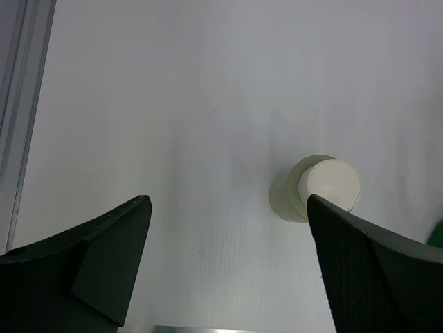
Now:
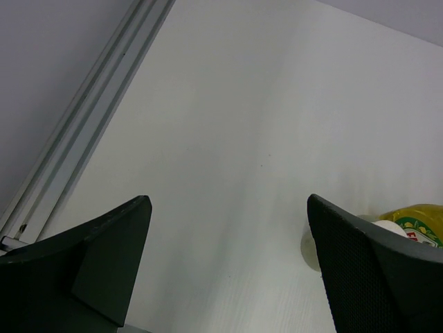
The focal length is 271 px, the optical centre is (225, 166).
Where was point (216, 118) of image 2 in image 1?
[145, 86]
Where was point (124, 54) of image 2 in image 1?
[28, 44]
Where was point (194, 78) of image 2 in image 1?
[110, 47]
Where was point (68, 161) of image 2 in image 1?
[6, 179]
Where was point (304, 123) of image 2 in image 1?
[245, 61]
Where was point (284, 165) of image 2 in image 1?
[231, 116]
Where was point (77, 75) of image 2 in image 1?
out of view
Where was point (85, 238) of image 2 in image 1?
on the gripper
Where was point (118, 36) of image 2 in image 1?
[15, 24]
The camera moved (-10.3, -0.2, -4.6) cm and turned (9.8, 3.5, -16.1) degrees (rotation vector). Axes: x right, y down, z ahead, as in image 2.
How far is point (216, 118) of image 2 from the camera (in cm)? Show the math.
In image 1: (145, 86)
Lens distortion: small
Without the rotation = (145, 86) rotated by (-9.8, -3.5, 16.1) degrees = (149, 112)
Shift in x = 149 - 216 = -67 px
Pixels from centre = 149 - 225 = -76 px
Depth = (focal length · move right - pixels from centre · move ahead) / shift = (271 · (-10.3) - (-76) · (-4.6)) / (-67) = (-2791.3 - 349.6) / (-67) = -3140.9 / (-67) = 46.9 cm
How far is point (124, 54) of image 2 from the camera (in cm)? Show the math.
In image 1: (28, 44)
Lens distortion: small
Without the rotation = (28, 44) rotated by (-9.8, -3.5, 16.1) degrees = (53, 43)
Shift in x = 53 - 124 = -71 px
Pixels from centre = 53 - 225 = -172 px
Depth = (focal length · move right - pixels from centre · move ahead) / shift = (271 · (-10.3) - (-172) · (-4.6)) / (-71) = (-2791.3 - 791.2) / (-71) = -3582.5 / (-71) = 50.5 cm
